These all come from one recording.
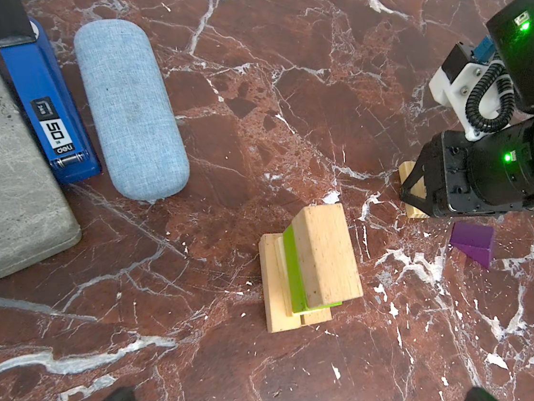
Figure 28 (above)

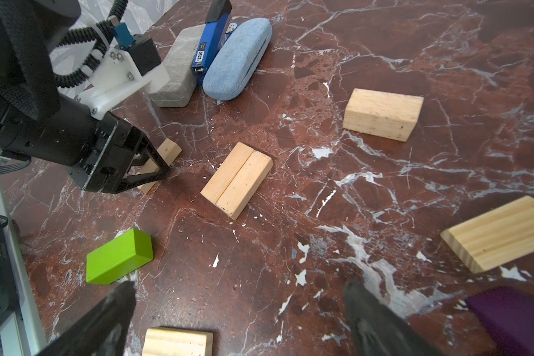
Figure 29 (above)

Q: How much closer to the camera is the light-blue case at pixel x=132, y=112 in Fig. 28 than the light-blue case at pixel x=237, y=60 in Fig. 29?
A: 0.041 meters.
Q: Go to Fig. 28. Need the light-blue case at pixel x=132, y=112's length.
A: About 0.157 meters.
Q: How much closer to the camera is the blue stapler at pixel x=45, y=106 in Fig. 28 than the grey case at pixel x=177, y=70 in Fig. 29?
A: 0.106 meters.
